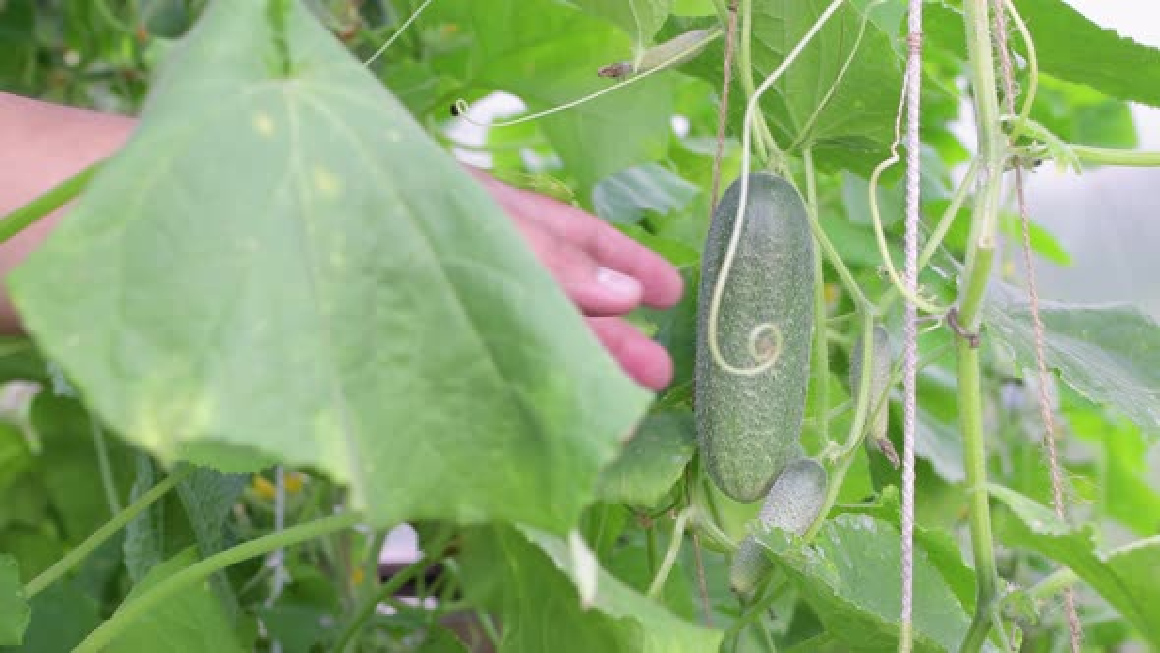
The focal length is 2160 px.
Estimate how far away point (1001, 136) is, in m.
0.777
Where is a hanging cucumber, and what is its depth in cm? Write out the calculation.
Position in the image: (754, 335)
Edge pixels: (742, 500), (765, 174)
Span in pixels = sqrt((765 - 742)^2 + (500 - 174)^2) = 327 px
Real span: about 12.3 cm
Distance from the camera = focal length * real span / span in pixels = 2160 * 12.3 / 327 = 81.2 cm
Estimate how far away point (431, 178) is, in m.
0.641
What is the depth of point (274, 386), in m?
0.611
